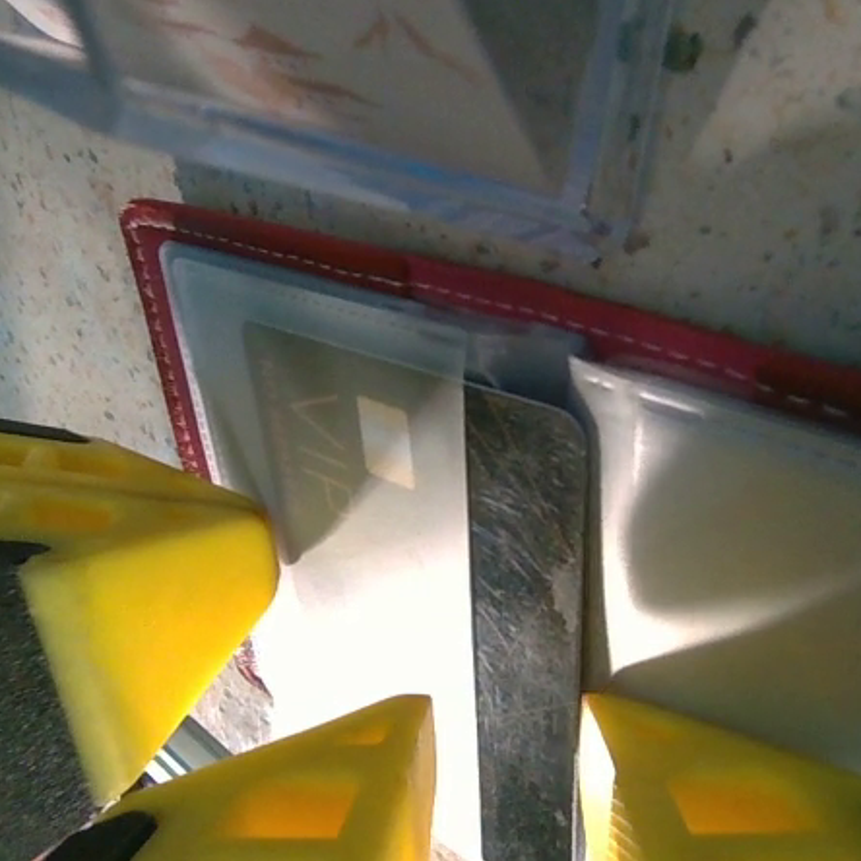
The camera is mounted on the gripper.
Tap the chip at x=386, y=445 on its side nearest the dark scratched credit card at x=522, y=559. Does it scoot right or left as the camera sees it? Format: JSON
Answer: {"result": "left"}
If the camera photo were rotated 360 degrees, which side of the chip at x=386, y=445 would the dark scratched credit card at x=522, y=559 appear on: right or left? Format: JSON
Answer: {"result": "right"}
